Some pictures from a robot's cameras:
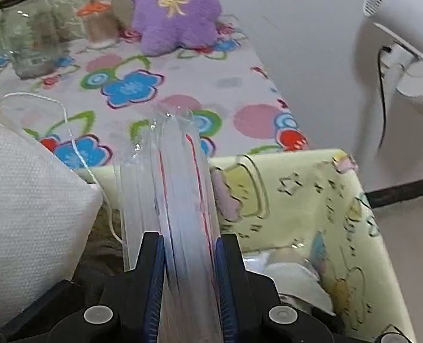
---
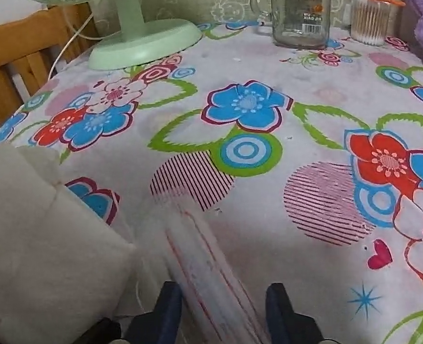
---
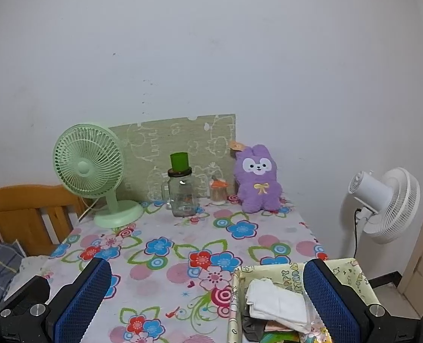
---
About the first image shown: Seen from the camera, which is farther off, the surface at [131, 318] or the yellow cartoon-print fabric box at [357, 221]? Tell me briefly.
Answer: the yellow cartoon-print fabric box at [357, 221]
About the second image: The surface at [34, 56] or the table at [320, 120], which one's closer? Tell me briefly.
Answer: Pretty sure it's the table at [320, 120].
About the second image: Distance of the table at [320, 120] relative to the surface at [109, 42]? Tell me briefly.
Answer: I'd say 13.6 in.
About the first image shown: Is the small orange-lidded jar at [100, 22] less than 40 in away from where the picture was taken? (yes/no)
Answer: Yes
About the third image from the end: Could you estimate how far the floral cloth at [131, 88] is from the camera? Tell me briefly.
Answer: Its depth is about 18.0 in.
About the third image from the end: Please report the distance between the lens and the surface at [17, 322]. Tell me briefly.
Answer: The camera is 3.6 in from the surface at [17, 322].
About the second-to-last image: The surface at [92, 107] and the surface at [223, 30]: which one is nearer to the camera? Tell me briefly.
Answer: Pretty sure it's the surface at [92, 107].
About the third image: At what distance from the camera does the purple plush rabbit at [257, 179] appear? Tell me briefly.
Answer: Depth: 26.6 in.
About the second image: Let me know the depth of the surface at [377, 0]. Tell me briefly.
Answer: It's roughly 11.7 in from the lens.
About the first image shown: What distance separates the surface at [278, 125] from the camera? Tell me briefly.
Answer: The surface at [278, 125] sits about 14.8 in away.
